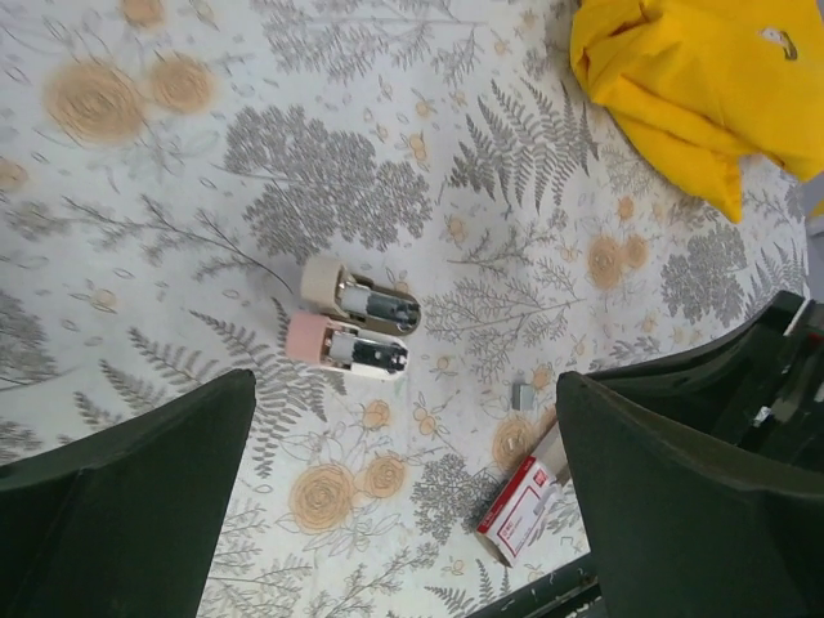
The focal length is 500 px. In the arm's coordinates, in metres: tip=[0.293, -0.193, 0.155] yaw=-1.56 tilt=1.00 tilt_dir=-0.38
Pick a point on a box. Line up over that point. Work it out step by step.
Box: at (507, 524)
Where the gripper would land: (266, 353)
Gap right in the image ≈ 0.156 m
Gap up in the image ≈ -0.119 m
Image right, in the arm's axes = (cos(yaw), sin(yaw)) = (cos(-1.56), sin(-1.56)) = (0.011, -1.000)
Image up, in the arm's axes = (-sin(yaw), cos(yaw)) = (1.000, 0.011)
Move = gap right * image right + gap up * image up = 0.156 * (0.011, -1.000) + (-0.119) * (1.000, 0.011) = (-0.117, -0.157) m
Target = tip + move = (0.293, -0.193) + (-0.117, -0.157) = (0.176, -0.350) m
Length of the move = sqrt((-0.117)^2 + (-0.157)^2) = 0.196 m
Lined up before the move (within 0.02 m)? 0.196 >= 0.02, so no
